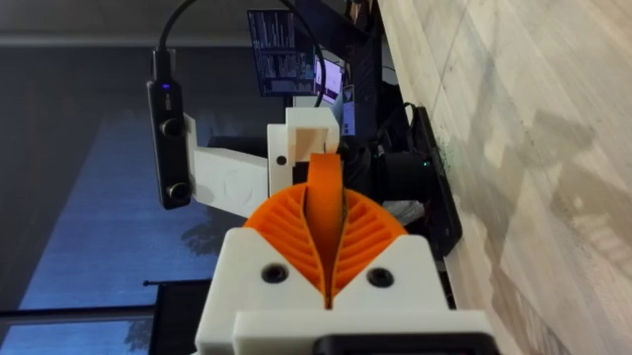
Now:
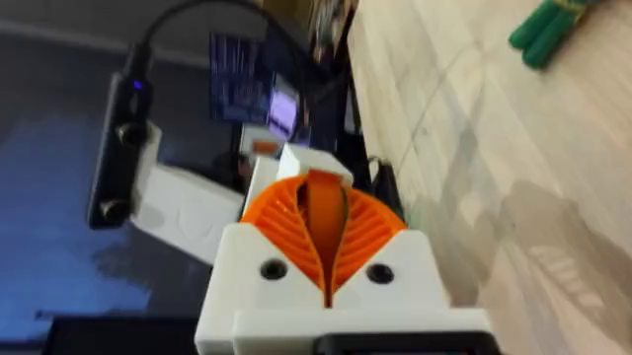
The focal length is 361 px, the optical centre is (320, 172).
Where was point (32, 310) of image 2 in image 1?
[140, 280]
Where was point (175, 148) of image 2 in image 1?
[236, 127]
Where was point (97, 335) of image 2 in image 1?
[194, 298]
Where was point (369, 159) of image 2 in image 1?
[405, 105]
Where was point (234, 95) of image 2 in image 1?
[279, 68]
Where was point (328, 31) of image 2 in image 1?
out of view
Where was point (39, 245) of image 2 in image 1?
[136, 228]
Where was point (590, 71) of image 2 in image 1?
out of view
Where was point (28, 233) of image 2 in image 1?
[126, 219]
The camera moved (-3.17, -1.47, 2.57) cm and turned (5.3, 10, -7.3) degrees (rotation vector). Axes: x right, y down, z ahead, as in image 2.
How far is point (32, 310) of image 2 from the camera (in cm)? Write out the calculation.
Match in image 1: (140, 280)
Lens distortion: small
With the camera's turn undone = (140, 280) rotated by (-5.3, -10, 7.3) degrees = (28, 301)
Disparity in y = 301 - 310 = -9 px, too small to triangulate
Estimated depth ≈ 134.6 cm
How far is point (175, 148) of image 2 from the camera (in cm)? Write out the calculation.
Match in image 1: (236, 127)
Lens distortion: small
With the camera's turn undone = (236, 127) rotated by (-5.3, -10, 7.3) degrees = (172, 144)
Disparity in y = 144 - 148 = -4 px, too small to triangulate
Estimated depth ≈ 172.5 cm
